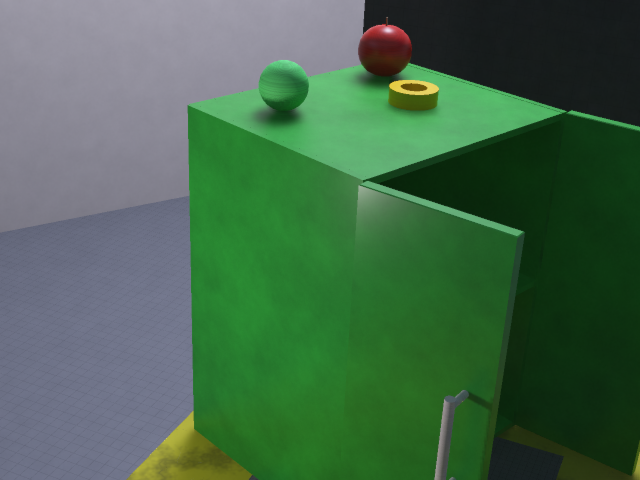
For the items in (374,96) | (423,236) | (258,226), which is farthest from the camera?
(374,96)

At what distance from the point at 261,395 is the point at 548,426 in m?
0.411

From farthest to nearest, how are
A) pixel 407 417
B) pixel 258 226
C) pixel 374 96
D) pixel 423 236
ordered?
pixel 374 96 > pixel 258 226 > pixel 407 417 > pixel 423 236

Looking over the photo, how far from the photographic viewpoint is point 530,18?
151.0 centimetres

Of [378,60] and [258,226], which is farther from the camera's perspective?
[378,60]

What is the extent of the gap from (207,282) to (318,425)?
225 millimetres

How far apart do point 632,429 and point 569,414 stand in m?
0.084

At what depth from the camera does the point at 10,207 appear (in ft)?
11.763

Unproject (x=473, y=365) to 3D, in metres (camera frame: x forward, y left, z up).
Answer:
(0.886, -0.143, -0.117)

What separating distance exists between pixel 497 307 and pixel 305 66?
329.7cm

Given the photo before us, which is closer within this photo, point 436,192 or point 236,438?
point 236,438

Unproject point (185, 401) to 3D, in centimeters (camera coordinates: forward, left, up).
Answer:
(269.7, 38.0, -45.7)

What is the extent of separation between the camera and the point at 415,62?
1.618m

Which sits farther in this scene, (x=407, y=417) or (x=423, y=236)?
(x=407, y=417)

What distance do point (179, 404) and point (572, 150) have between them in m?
1.791

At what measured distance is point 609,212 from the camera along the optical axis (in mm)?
1130

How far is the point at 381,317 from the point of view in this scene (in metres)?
0.938

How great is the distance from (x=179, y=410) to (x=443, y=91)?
1709mm

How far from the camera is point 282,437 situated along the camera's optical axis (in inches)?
44.63

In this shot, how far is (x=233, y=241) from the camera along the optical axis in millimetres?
1095

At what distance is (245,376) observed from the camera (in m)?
1.156

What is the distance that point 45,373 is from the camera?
279.0 centimetres

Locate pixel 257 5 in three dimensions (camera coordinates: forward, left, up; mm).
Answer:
(3803, 249, 935)
